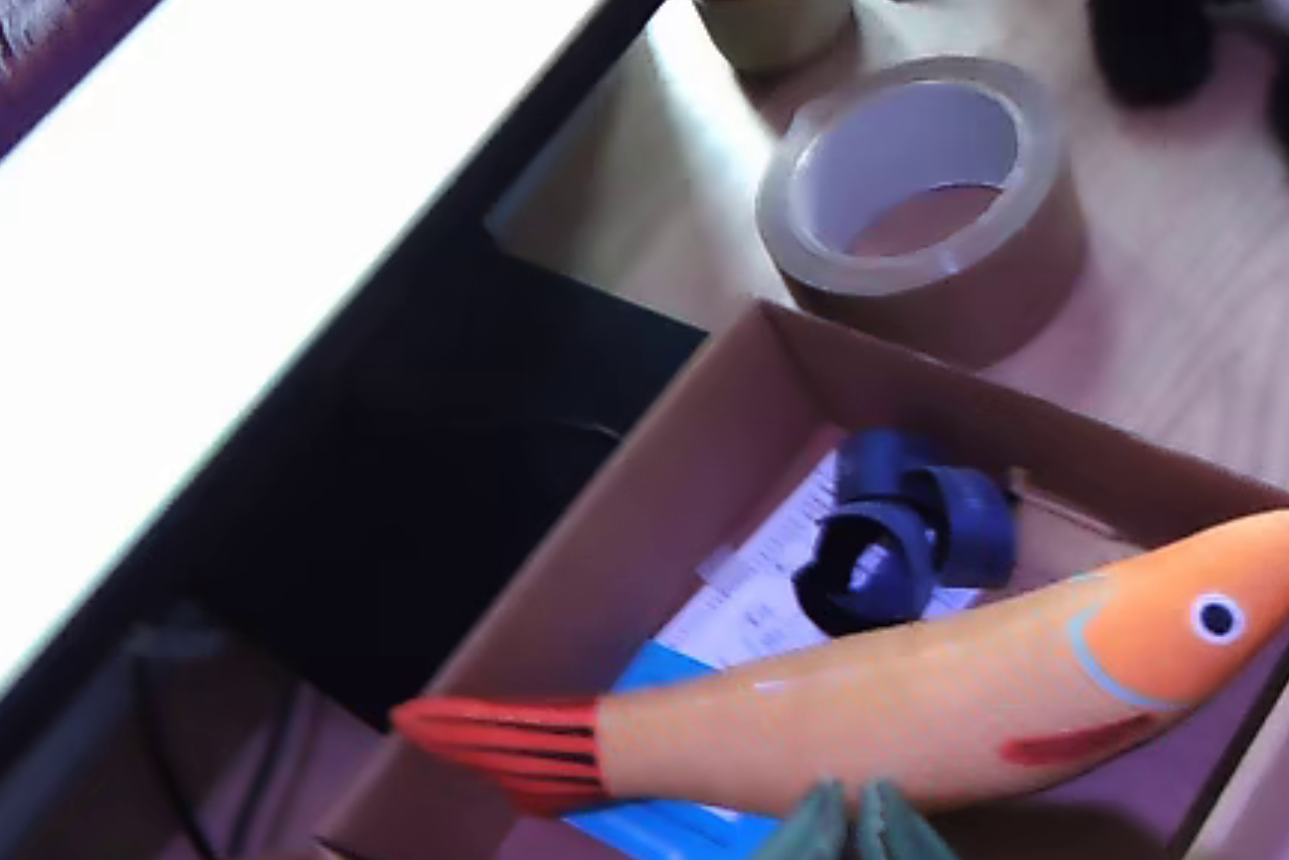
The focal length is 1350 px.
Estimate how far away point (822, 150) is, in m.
0.47
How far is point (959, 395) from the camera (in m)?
0.38
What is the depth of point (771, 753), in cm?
35.4
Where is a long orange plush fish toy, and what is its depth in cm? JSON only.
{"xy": [1001, 700], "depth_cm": 33.1}
